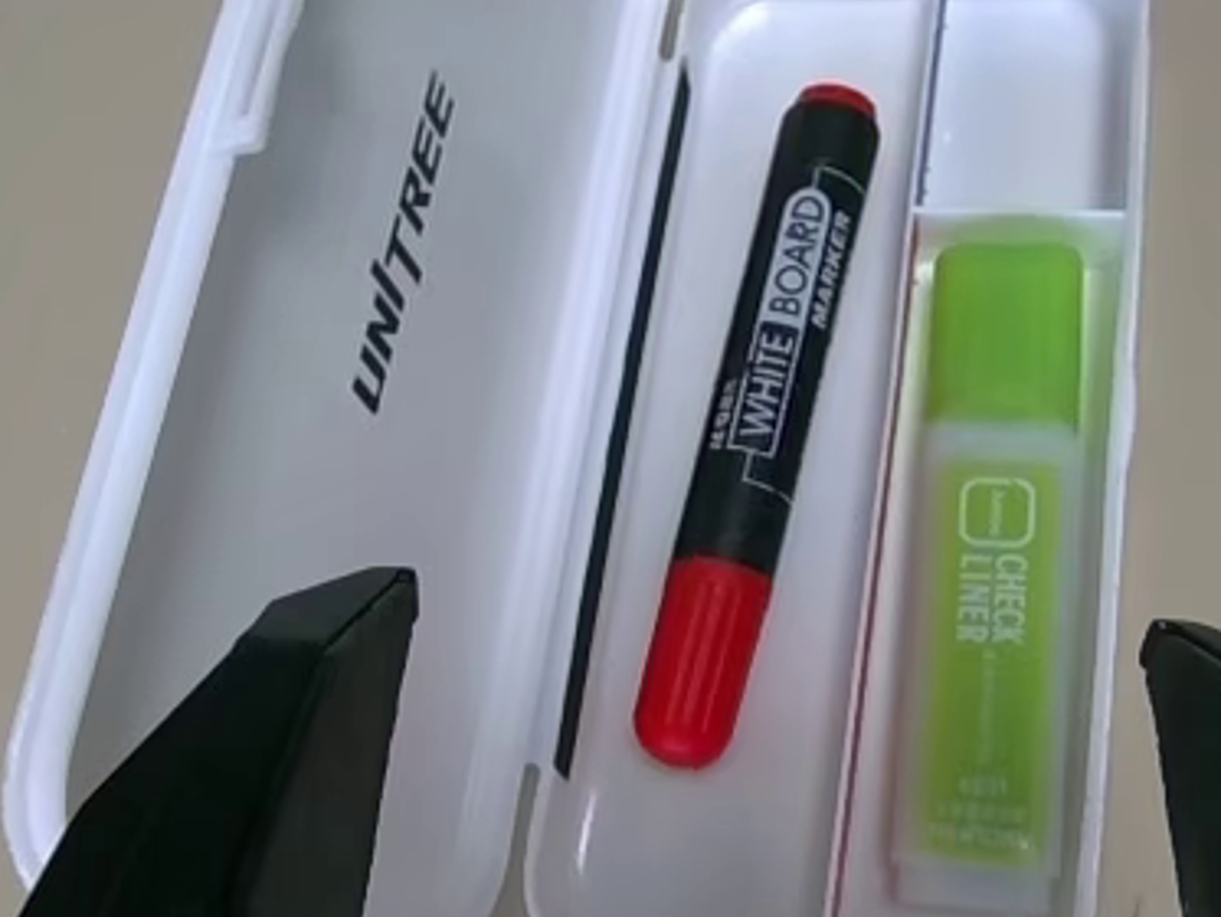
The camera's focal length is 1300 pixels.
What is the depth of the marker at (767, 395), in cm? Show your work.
Actual size ≈ 12.6 cm
Edges: (673, 768), (846, 88)
Apparent size = √((846 − 673)² + (768 − 88)²) = 702 px
Distance from the camera = focal length × actual size ÷ apparent size = 1300 × 12.6 ÷ 702 = 23.3 cm
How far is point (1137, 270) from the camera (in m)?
0.221
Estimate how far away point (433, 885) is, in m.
0.193
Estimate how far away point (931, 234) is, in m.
0.232
